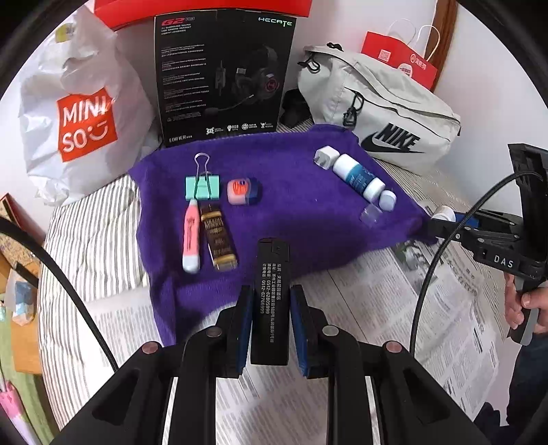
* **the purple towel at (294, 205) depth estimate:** 252 millimetres
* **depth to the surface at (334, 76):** 262 millimetres
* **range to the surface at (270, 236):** 223 millimetres
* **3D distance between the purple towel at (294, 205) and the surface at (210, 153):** 138 millimetres
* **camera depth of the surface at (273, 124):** 356 millimetres
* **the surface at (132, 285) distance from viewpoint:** 173 millimetres
